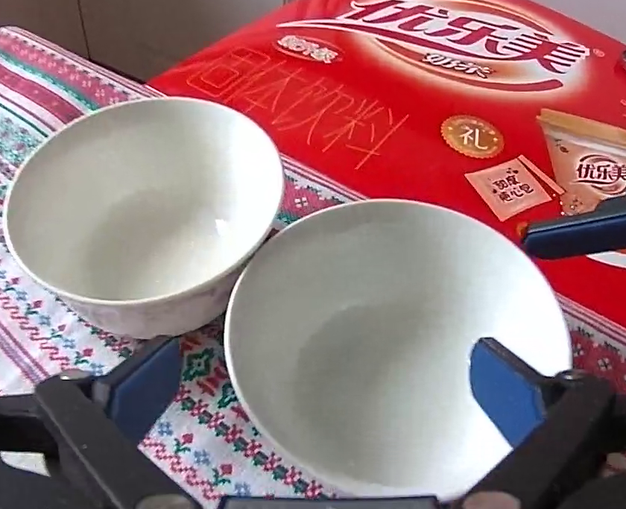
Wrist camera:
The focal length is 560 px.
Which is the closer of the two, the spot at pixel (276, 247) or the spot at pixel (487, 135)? The spot at pixel (276, 247).
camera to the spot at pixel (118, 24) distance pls About 0.995 meters.
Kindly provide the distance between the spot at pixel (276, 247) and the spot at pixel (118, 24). About 1.000 meters.
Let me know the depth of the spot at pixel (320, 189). About 0.273 meters.
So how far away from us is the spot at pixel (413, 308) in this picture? About 0.211 meters.
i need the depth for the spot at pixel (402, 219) About 0.201 meters.
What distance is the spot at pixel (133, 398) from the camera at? About 0.115 meters.
